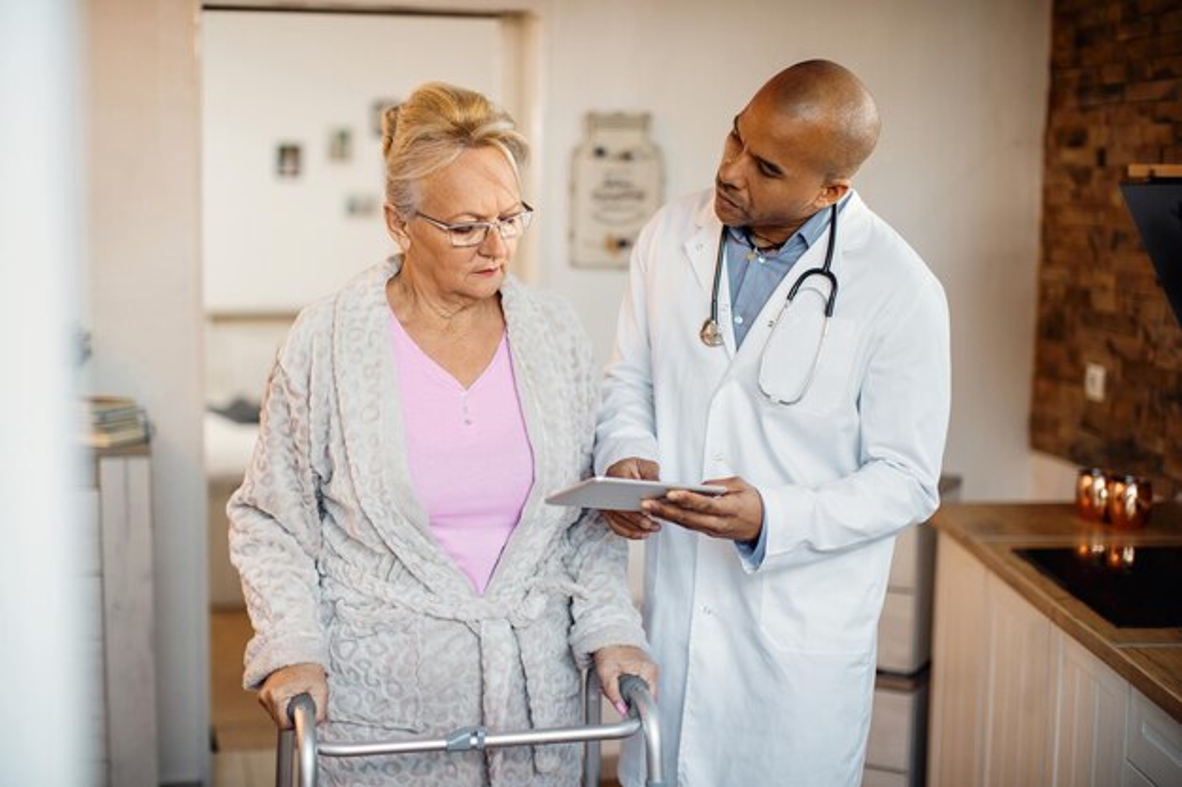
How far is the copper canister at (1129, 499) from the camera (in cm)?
292.2
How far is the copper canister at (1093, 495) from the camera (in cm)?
303.3
